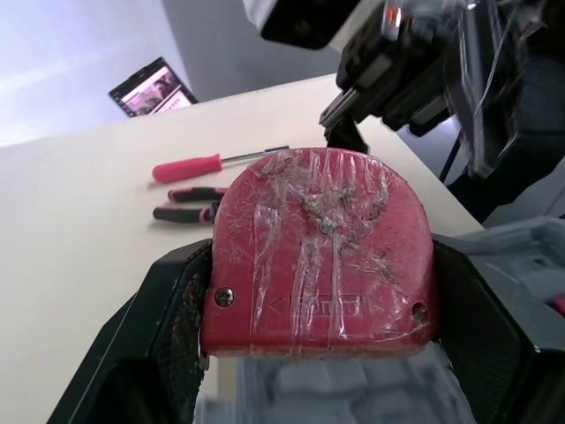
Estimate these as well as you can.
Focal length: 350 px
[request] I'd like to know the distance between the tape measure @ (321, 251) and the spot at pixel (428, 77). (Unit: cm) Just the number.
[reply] 11.0
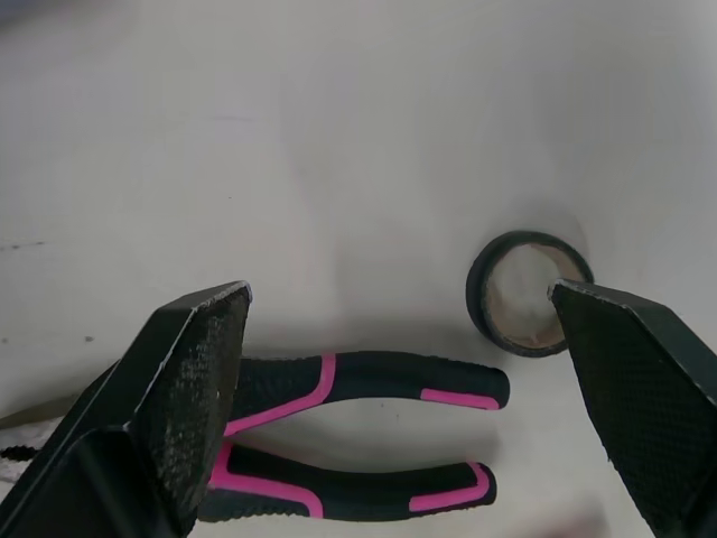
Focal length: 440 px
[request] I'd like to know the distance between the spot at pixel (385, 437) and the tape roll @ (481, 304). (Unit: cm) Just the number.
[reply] 5.7
